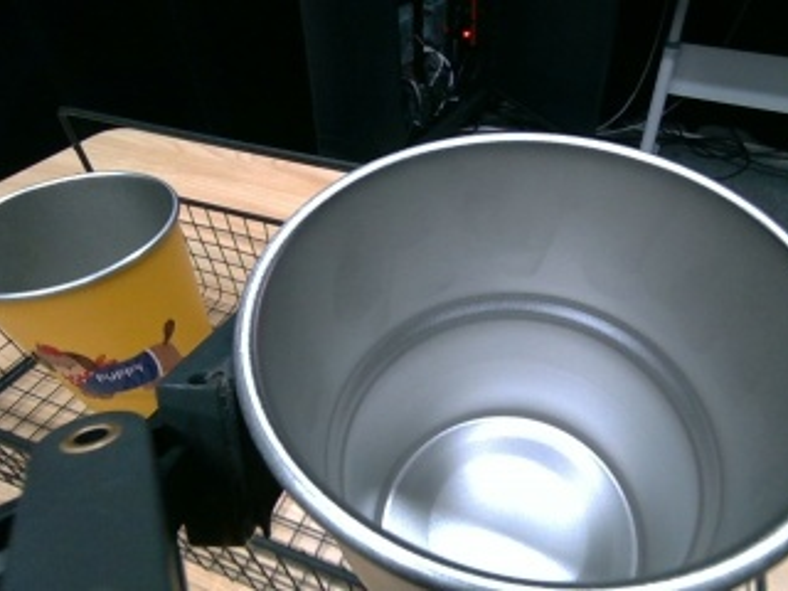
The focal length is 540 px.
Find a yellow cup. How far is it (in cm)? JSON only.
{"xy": [72, 259], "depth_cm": 25.4}
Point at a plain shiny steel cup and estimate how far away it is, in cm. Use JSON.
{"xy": [547, 363], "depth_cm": 11.5}
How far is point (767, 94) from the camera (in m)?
1.461
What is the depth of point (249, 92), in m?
1.340
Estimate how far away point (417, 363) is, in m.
0.107
